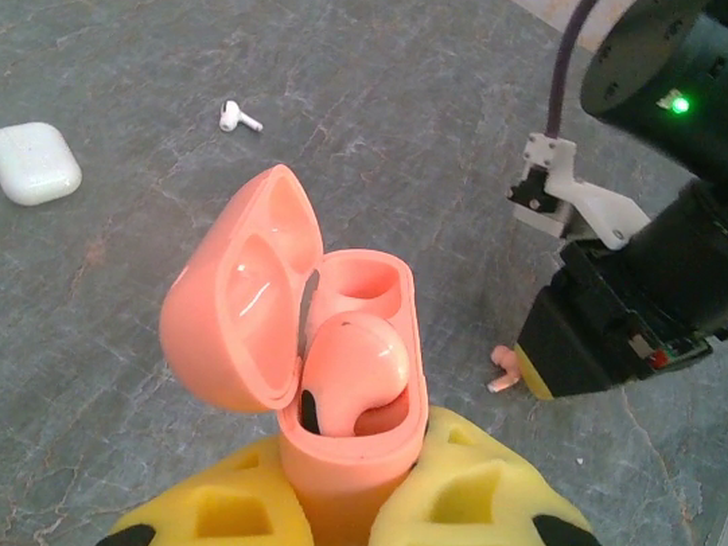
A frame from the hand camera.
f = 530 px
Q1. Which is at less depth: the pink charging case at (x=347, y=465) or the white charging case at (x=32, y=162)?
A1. That would be the pink charging case.

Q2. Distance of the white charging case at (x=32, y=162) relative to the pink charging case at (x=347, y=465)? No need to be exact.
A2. That's roughly 13 inches.

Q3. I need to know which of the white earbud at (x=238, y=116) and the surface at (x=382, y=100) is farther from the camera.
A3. The surface at (x=382, y=100) sits farther back.

